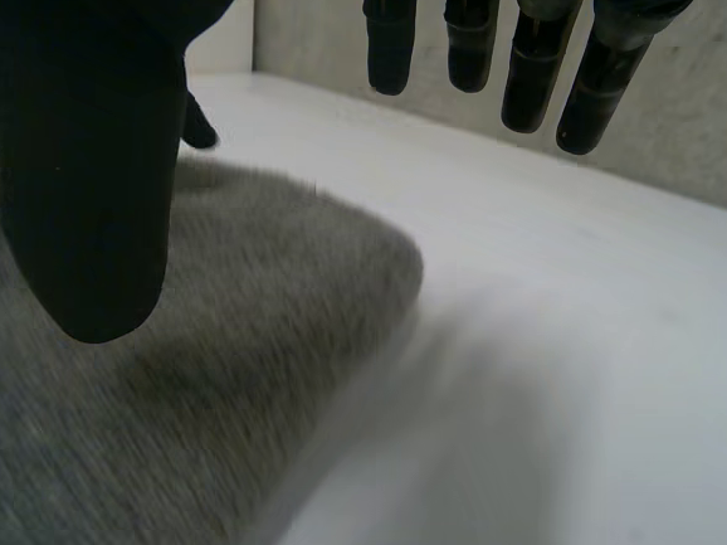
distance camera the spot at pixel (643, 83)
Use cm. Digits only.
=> 56.4
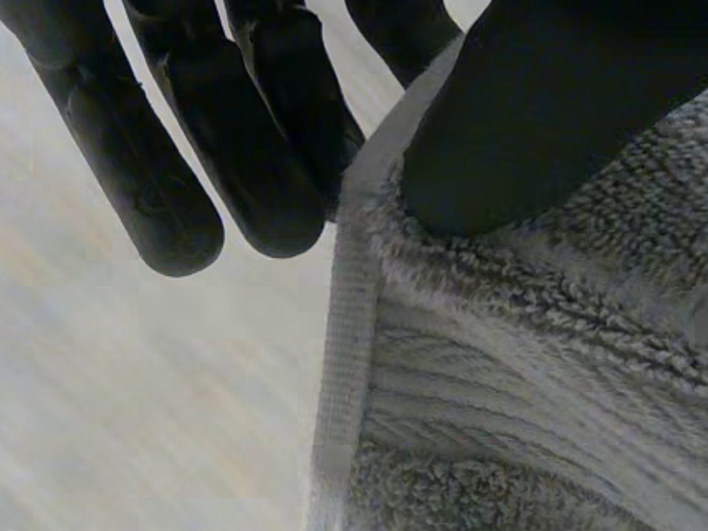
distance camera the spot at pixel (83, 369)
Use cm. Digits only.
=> 53.8
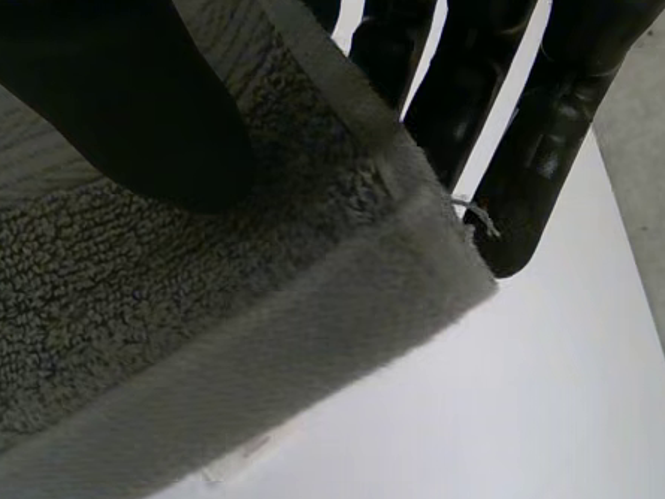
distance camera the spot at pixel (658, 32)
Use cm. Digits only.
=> 58.5
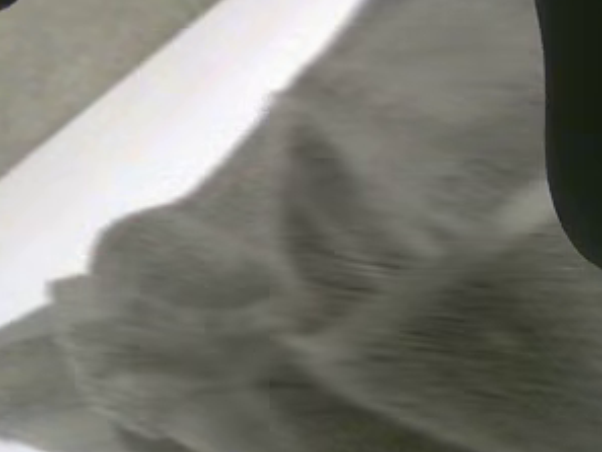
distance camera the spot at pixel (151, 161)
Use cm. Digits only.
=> 56.3
